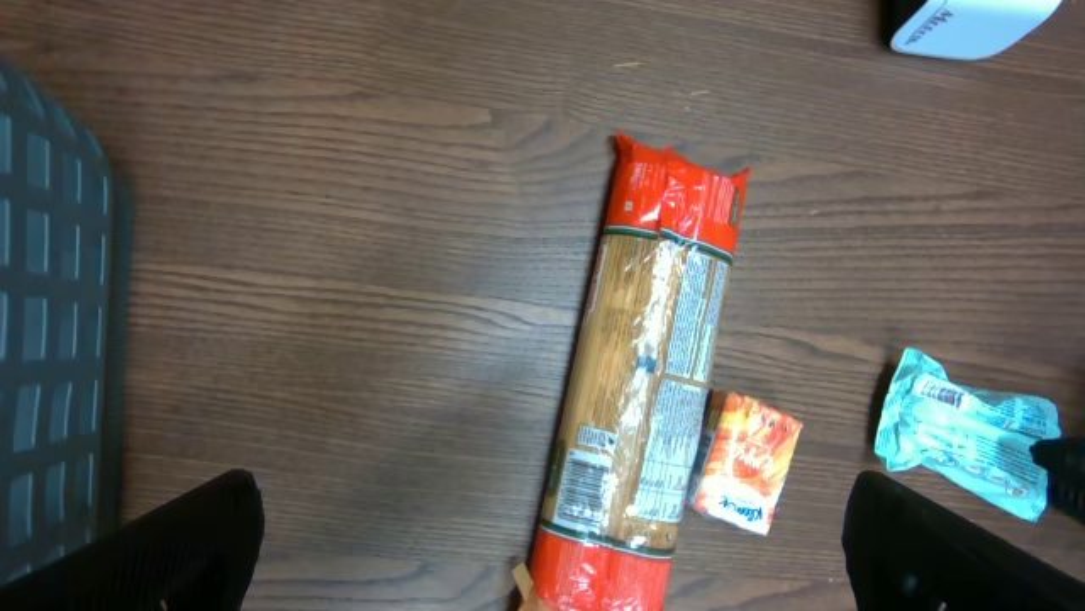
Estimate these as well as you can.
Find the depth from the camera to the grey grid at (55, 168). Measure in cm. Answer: ~24.4 cm
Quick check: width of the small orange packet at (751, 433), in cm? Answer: ~5.6 cm
